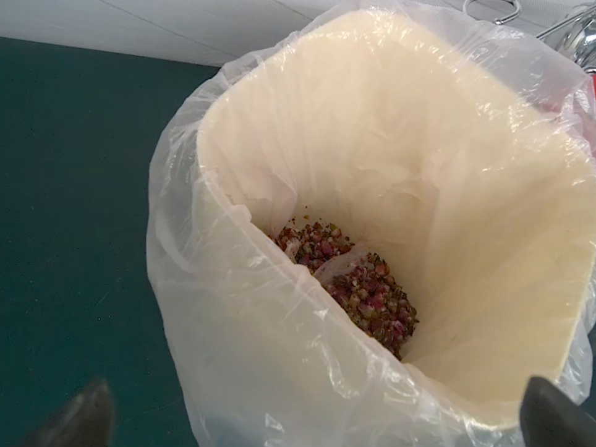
Q1. How far off is the spot at 243,236 from whoever took this picture?
A1. 17.7 cm

Q2. i need the depth for the spot at 57,277
A2. 41.1 cm

Q3. Say the depth of the spot at 340,162.
A3. 38.8 cm

Q4. Tell me which of the spot at 12,263 and the spot at 448,32 sits nearer to the lens.
A4. the spot at 448,32

Q5. How far away does the spot at 412,389 sit from the point where this was shot?
A5. 16.4 cm

